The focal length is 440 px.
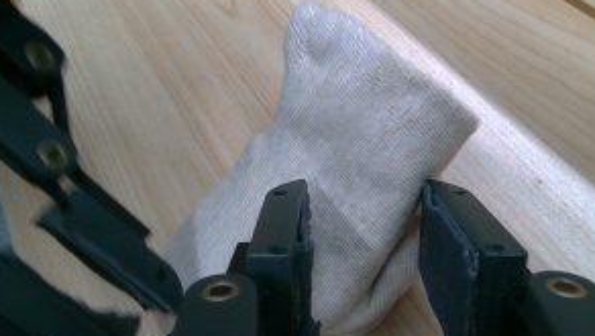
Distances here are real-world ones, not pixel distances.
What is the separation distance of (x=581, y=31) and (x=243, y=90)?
0.389 feet

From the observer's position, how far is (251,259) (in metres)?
0.068

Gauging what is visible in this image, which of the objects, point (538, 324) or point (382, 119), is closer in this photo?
point (538, 324)

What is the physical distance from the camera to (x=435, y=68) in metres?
0.150

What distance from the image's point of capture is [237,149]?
16.2 centimetres

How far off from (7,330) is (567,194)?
0.459ft

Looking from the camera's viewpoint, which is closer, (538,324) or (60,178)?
(538,324)

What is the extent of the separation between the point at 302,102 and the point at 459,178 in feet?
0.190

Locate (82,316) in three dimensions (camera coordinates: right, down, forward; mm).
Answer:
(-48, 33, 100)

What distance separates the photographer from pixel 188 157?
6.57 inches

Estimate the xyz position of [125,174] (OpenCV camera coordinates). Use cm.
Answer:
(-6.5, 0.3, 17.3)

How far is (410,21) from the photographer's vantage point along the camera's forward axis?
162 millimetres

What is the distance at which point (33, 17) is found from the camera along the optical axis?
23.8 cm

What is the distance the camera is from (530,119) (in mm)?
131

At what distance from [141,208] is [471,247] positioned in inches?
4.99

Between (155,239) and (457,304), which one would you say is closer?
(457,304)

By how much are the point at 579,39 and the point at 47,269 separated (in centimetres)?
19.9

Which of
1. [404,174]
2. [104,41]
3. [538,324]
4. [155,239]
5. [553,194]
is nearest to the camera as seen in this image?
[538,324]

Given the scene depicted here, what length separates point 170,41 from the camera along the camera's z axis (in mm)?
199

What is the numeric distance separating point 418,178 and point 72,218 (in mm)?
76

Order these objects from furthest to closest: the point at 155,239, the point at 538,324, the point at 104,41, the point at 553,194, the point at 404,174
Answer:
the point at 104,41 > the point at 155,239 > the point at 553,194 > the point at 404,174 > the point at 538,324

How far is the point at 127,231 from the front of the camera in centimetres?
10.7

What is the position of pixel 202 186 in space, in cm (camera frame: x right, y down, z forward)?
(-3.3, 0.7, 15.9)
